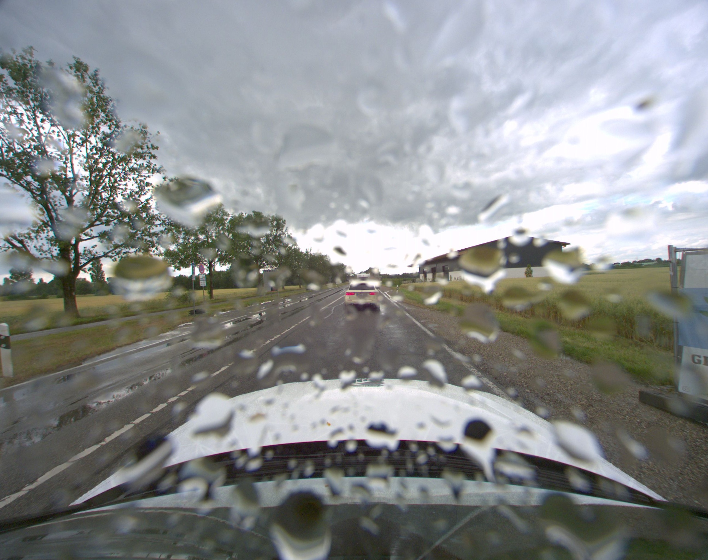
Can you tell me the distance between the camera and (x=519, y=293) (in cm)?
1240

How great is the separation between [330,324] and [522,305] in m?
8.64

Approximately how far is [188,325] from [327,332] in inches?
280

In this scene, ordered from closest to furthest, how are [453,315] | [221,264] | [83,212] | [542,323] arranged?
[542,323] → [453,315] → [83,212] → [221,264]

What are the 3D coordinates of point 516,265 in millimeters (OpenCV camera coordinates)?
(36673, -2994, 61456)

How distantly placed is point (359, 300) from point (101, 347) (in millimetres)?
9039

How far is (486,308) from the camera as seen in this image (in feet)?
43.4

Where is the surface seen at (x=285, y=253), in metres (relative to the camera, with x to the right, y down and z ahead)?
(-12.30, -4.11, 44.09)

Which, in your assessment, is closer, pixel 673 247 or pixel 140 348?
pixel 673 247

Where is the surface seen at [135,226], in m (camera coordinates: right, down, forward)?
(-10.56, -2.42, 12.50)

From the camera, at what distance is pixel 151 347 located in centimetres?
712

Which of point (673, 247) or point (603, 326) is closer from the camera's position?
point (673, 247)

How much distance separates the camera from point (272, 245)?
4531 cm

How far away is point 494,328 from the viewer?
27.2 ft

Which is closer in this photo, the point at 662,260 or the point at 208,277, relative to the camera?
the point at 662,260

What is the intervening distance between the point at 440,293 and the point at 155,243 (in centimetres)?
2266

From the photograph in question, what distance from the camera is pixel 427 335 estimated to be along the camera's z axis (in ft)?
23.4

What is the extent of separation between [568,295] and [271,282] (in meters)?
29.1

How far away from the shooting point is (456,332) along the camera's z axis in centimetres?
750

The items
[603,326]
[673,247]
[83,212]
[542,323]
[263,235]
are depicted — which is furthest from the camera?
[263,235]

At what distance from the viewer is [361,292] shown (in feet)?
42.2

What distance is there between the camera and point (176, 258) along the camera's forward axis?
83.4ft

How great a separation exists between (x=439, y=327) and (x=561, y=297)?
5.11 m
